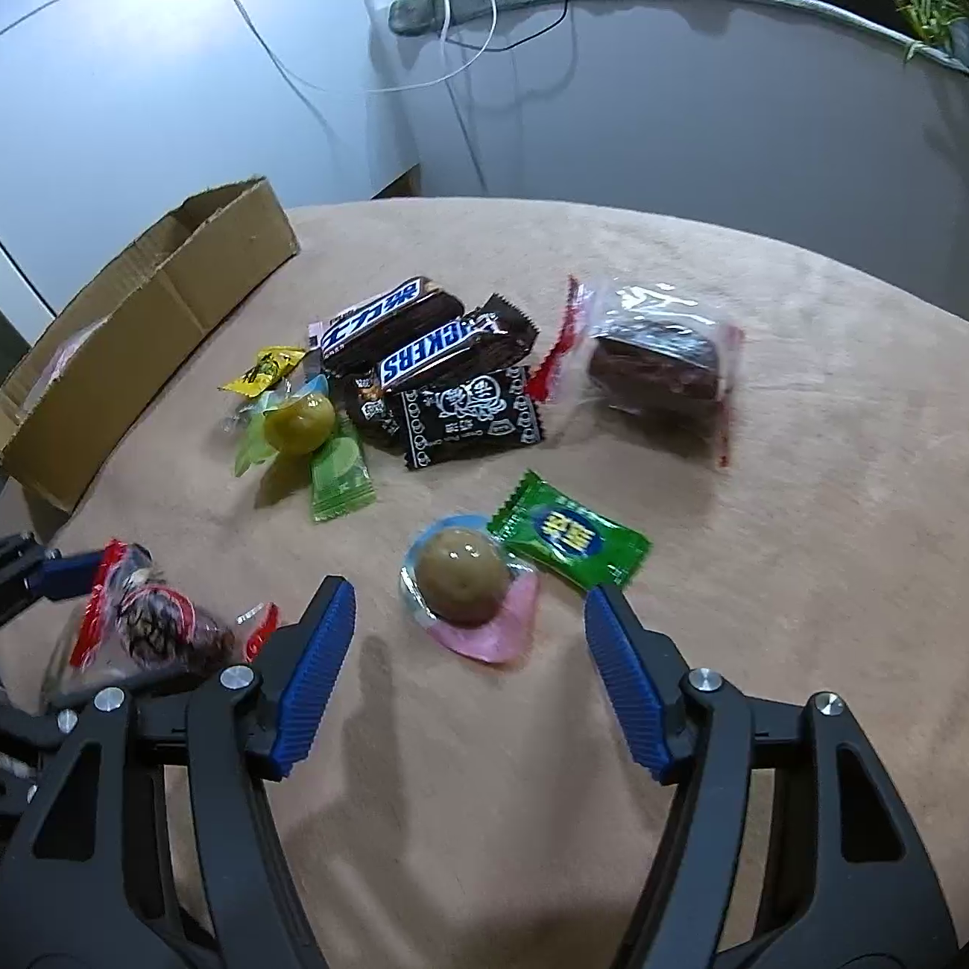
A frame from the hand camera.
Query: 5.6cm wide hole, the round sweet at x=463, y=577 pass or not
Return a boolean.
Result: true
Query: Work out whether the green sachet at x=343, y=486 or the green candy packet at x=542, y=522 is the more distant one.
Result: the green sachet
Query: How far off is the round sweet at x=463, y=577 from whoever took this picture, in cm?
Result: 12.6cm
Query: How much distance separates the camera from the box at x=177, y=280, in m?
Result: 0.216m
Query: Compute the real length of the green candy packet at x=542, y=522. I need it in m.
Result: 0.045m
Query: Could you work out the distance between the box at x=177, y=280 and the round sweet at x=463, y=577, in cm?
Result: 24.0cm
